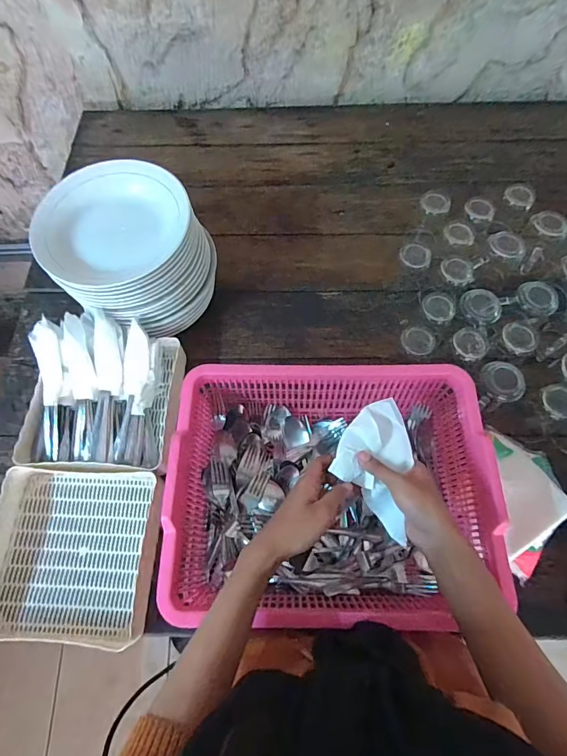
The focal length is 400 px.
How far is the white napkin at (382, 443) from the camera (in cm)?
45.0
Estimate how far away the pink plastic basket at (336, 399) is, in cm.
53.1
